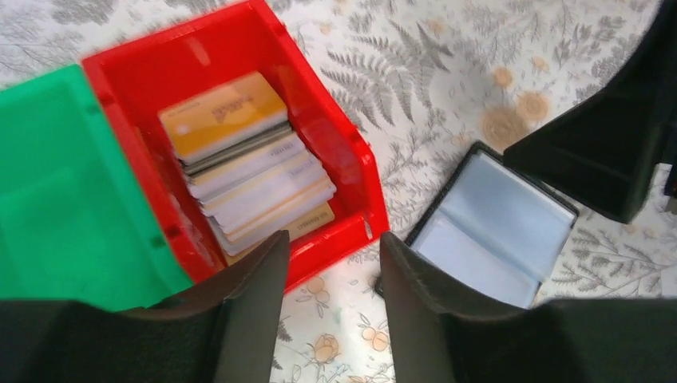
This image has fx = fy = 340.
What would the card @ column 229, row 113 measure tip to tip in cm? Format: JSON -> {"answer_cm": 8.6}
How far does the red bin lie from the point of view of this shot in cm? Format: JSON -> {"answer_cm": 23.0}
